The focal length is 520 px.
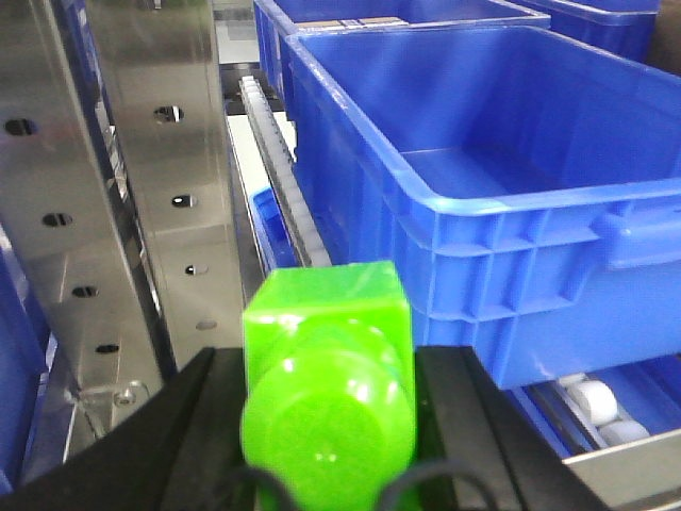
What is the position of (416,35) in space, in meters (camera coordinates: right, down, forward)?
(0.105, -0.235, 0.632)

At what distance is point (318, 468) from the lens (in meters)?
0.085

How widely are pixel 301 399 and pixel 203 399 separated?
0.84 inches

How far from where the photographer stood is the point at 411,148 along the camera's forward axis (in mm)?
714

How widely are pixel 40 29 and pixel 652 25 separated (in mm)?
780

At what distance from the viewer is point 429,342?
0.324m

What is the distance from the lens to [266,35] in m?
0.775

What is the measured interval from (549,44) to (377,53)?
0.670ft

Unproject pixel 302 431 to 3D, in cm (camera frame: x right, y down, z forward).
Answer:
(-0.4, 3.2, 8.3)

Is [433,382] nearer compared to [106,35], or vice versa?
[433,382]

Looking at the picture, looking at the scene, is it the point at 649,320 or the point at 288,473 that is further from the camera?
the point at 649,320

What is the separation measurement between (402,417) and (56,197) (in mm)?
214

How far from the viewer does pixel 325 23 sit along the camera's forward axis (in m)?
1.070

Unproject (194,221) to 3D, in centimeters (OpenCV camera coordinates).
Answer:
(-7.1, -0.5, 27.6)

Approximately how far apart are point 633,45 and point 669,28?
0.150 feet

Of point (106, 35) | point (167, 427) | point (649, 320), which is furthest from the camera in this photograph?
point (649, 320)

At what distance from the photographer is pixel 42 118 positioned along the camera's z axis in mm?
246

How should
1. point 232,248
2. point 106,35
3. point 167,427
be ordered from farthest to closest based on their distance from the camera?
point 232,248 > point 106,35 > point 167,427

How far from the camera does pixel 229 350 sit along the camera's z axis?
0.108 meters

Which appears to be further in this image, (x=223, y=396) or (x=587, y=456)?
(x=587, y=456)

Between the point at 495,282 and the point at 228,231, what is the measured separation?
0.155 metres

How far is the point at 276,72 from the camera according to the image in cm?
76.2

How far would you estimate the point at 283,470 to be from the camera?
0.277ft
